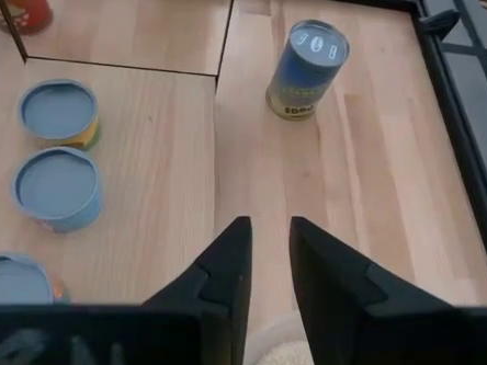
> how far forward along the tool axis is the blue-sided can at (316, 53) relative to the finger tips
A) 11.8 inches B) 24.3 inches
A
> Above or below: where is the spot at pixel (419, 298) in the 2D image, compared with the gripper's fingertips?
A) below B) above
A
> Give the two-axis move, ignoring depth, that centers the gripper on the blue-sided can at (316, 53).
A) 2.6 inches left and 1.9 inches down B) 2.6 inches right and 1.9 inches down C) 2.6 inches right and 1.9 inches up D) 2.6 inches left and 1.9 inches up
C
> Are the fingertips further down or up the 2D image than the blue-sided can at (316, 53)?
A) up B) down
B
